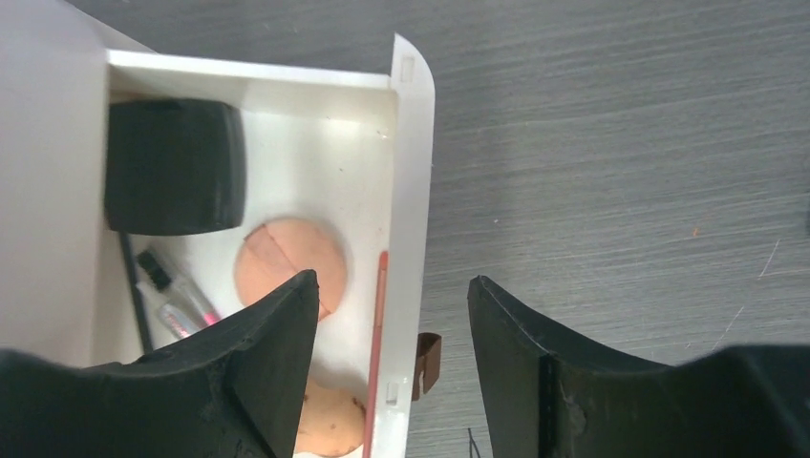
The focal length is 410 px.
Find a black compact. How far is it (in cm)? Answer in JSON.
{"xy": [176, 137], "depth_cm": 19.8}
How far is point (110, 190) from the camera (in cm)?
20.3
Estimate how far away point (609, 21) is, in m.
0.284
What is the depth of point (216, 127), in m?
0.198
